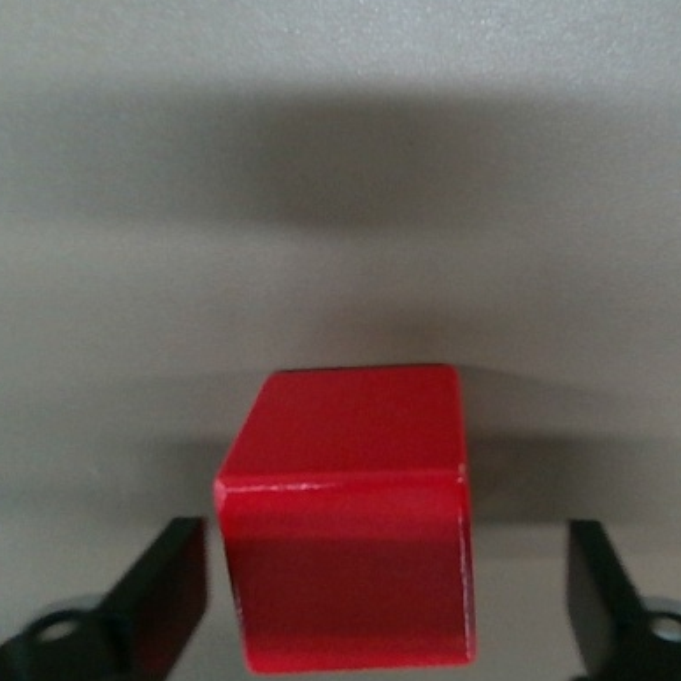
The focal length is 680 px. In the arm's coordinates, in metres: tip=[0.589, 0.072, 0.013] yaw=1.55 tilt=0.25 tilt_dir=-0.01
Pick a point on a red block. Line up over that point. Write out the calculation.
Red block: pixel (350, 544)
Where the gripper would land: (387, 540)
Gap right in the image ~ -0.005 m
Gap up in the image ~ 0.021 m
Image right, in the arm's axes = (cos(yaw), sin(yaw)) = (cos(1.55), sin(1.55)) = (0.021, 1.000)
Image up, in the arm's axes = (-sin(yaw), cos(yaw)) = (-1.000, 0.021)
Move = gap right * image right + gap up * image up = -0.005 * (0.021, 1.000) + 0.021 * (-1.000, 0.021) = (-0.021, -0.005) m
New position = tip + move = (0.589, 0.072) + (-0.021, -0.005) = (0.568, 0.067) m
Length of the move = sqrt((-0.021)**2 + (-0.005)**2) = 0.022 m
Lined up before the move (within 0.02 m)? 0.022 >= 0.02, so no
